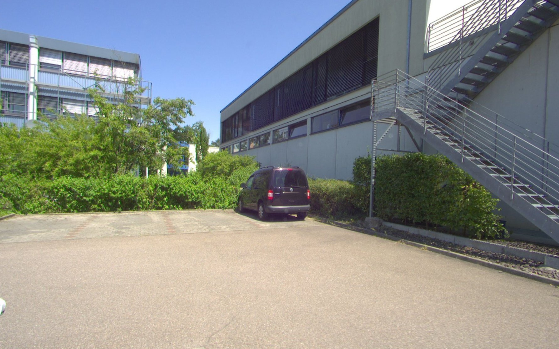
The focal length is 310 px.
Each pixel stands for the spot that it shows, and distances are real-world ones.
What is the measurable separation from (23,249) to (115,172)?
9139 mm

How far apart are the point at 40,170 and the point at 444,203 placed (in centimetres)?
1441

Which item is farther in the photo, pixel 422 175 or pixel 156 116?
pixel 156 116

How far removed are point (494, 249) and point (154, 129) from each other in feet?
49.2

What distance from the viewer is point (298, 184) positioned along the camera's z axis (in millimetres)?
11648

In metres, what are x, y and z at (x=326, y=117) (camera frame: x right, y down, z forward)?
(2.75, -3.21, 18.09)

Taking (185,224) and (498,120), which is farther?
(185,224)

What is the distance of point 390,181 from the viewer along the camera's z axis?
8.57 metres

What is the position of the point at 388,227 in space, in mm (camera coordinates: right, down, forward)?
(3073, 1441, 8656)

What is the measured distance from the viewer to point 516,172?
6333mm

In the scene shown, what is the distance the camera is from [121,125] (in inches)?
487

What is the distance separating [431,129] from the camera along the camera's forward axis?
27.6ft

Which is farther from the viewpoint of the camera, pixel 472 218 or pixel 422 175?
pixel 422 175

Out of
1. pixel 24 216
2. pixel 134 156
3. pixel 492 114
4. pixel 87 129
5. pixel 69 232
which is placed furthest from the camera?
pixel 134 156

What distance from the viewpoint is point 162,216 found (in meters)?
11.4

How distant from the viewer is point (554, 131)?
23.4 feet

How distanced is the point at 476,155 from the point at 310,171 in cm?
1042

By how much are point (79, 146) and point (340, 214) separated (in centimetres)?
1045

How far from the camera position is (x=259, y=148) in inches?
1004

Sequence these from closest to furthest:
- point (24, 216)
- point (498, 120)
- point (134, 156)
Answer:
1. point (498, 120)
2. point (24, 216)
3. point (134, 156)

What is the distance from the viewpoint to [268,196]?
10.4 metres

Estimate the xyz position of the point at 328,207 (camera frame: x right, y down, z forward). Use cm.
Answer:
(174, 112, 1080)

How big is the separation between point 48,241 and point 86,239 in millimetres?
736
